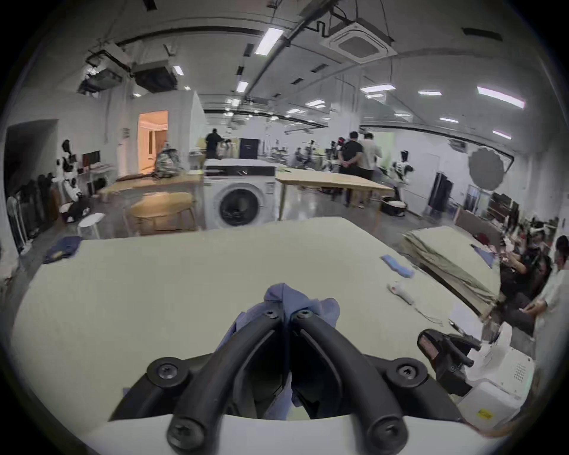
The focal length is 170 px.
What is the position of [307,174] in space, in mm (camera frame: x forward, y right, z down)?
(1883, 266, -622)

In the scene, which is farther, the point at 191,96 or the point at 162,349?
the point at 191,96

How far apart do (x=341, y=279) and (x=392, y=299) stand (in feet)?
0.713

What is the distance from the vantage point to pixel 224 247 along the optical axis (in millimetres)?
715

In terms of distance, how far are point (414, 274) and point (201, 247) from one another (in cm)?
102.0

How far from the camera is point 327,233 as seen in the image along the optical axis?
3.111 ft

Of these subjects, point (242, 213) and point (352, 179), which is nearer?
point (242, 213)

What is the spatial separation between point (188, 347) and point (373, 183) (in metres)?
2.595

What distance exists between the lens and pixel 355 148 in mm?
3001

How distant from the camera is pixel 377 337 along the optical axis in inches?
14.75

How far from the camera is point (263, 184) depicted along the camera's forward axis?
4.490ft

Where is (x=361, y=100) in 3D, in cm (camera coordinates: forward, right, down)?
(519.3, 314.1, -526.5)

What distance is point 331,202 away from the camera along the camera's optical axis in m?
3.731

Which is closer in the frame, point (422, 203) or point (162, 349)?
point (162, 349)

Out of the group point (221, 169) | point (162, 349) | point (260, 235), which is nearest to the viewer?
point (162, 349)

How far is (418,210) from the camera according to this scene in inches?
146.29

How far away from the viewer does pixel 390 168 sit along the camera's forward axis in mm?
3452

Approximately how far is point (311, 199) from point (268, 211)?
8.125 ft

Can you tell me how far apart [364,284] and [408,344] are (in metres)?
0.288

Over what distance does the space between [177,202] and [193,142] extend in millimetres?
5398

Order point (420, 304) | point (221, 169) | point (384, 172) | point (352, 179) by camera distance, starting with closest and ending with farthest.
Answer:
1. point (420, 304)
2. point (221, 169)
3. point (352, 179)
4. point (384, 172)

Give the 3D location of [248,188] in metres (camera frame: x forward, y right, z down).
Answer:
(1.335, -0.299, -0.325)

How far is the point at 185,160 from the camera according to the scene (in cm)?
491.3
